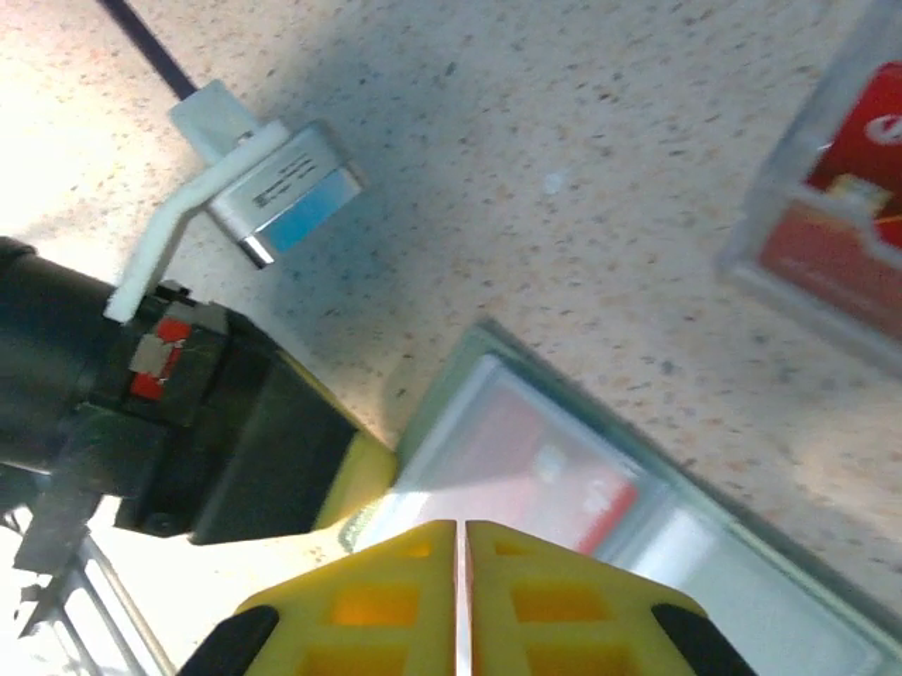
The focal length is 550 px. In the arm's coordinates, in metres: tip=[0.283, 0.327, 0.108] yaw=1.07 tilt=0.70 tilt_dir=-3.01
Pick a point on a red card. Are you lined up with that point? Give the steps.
Red card: pixel (543, 458)
Spot straight below the gripper: (583, 477)
Error right in the picture ≈ -0.012 m
Error up in the picture ≈ 0.005 m
Picture right, in the arm's axes = (cos(yaw), sin(yaw)) = (cos(1.07), sin(1.07)) = (0.480, 0.877)
Picture up, in the arm's axes = (-sin(yaw), cos(yaw)) = (-0.877, 0.480)
Move = error right × picture right + error up × picture up = -0.012 × (0.480, 0.877) + 0.005 × (-0.877, 0.480) = (-0.010, -0.008) m
Goal = tip + move = (0.283, 0.327) + (-0.010, -0.008) = (0.273, 0.319) m
Length of the move = √((-0.010)² + (-0.008)²) = 0.013 m
Lined up (within 0.02 m)? 0.013 < 0.02, so yes
